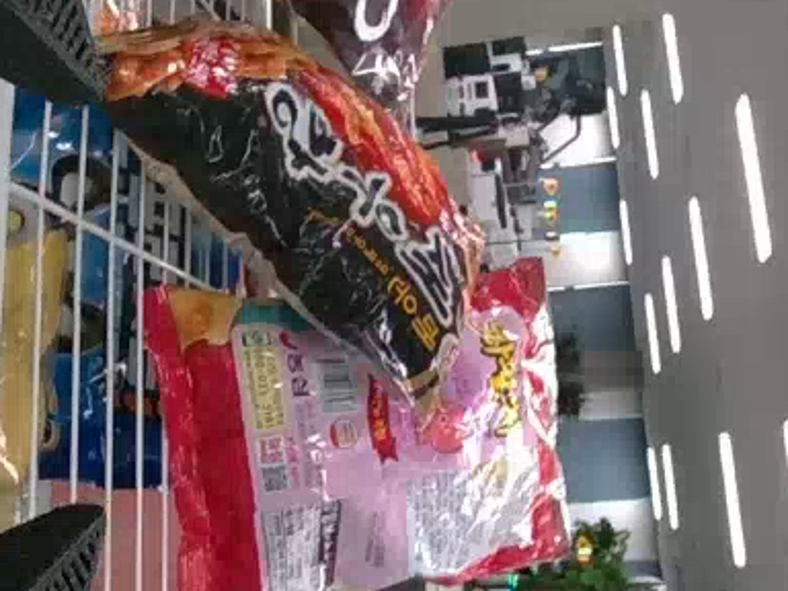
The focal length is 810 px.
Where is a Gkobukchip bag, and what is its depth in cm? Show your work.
Pixel: (302, 167)
Edges: (150, 31), (460, 321)
Apparent size = √((460 − 150)² + (321 − 31)²) = 424 px
True size ≈ 19.0 cm
Distance from the camera = focal length × true size ÷ apparent size = 810 × 19.0 ÷ 424 = 36.3 cm
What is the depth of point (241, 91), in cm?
34.2
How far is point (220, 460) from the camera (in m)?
0.357
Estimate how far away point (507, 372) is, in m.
0.442
